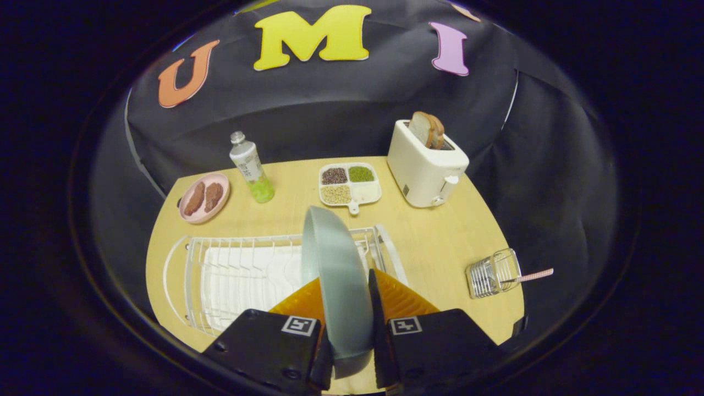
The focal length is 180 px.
Can you see whether point column 274, row 171 or the wooden table seen at column 440, row 242 is farther from the camera?
point column 274, row 171
Looking at this photo, what's the depth of point column 460, row 109, in millimetres?
521 millimetres
What's the depth of point column 356, row 181 in this frame, in millimetres?
500 millimetres
depth from camera for point column 286, row 185
(in millimetres)
490 millimetres
Looking at this photo, what's the depth of point column 285, row 166, in millimetres?
556 millimetres
How far away does point column 406, row 214 sit from the point where this was shot, in millimetres?
450 millimetres
Tell me if point column 248, row 260 is beyond 200 millimetres from the camera.
yes
